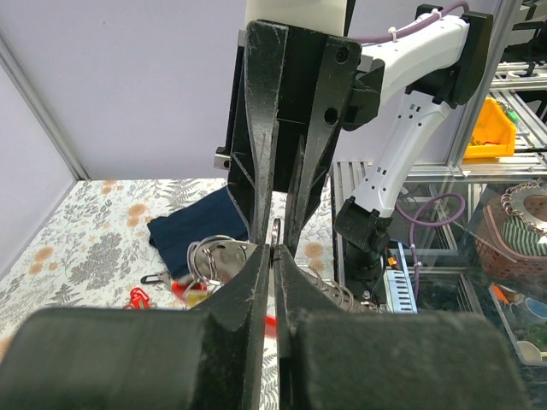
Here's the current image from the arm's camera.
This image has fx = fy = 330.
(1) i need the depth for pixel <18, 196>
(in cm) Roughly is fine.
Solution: 78 cm
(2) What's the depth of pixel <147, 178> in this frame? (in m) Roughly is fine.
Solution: 0.97 m
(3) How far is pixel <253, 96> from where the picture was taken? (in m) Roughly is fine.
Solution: 0.17 m
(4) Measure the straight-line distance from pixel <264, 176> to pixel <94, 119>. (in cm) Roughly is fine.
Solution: 85 cm
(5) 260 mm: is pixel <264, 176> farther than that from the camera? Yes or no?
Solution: no
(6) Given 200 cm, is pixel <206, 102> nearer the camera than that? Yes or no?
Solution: yes
